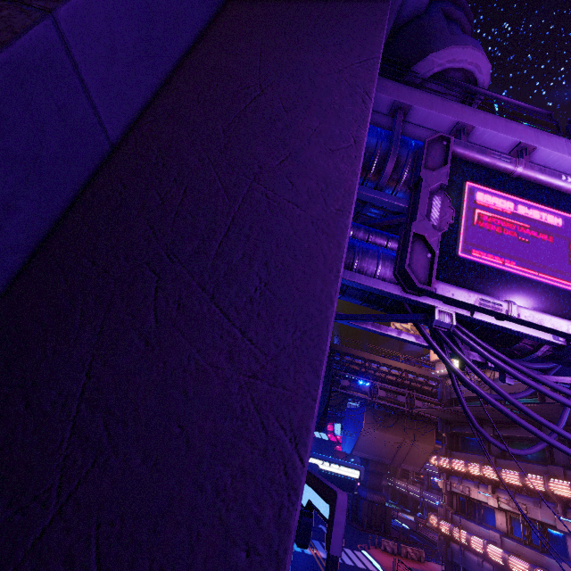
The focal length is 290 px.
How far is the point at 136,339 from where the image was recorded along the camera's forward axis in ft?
7.73

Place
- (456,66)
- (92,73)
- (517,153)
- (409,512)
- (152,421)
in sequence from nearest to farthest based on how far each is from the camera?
1. (152,421)
2. (92,73)
3. (517,153)
4. (456,66)
5. (409,512)

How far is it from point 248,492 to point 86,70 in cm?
371

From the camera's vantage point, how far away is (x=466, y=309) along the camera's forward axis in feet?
16.3

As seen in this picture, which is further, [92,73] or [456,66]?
[456,66]

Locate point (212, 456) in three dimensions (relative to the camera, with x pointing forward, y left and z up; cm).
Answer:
(211, 54, -126)

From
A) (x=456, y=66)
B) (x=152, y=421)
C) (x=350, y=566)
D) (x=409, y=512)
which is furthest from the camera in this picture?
(x=409, y=512)

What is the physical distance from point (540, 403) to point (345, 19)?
1961 cm

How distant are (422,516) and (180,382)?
67.1m

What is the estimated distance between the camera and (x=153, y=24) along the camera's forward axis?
3.16 meters

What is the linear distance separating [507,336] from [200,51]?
24.9 ft

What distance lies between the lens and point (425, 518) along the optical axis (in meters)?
50.3

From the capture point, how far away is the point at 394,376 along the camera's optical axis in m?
37.9

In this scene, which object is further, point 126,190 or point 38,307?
point 126,190

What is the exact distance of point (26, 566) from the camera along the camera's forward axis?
5.67ft

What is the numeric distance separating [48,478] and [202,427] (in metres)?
1.01

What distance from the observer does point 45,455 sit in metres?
1.96

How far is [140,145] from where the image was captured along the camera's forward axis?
3.21 m

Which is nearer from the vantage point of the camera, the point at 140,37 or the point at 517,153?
the point at 140,37

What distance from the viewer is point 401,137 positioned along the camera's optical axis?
20.9ft

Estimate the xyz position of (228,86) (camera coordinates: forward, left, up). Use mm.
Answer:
(3869, 768, 2690)

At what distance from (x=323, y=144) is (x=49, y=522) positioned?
4.33m

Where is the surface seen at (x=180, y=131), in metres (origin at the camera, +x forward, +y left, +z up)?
(3.39, 1.25, 1.83)
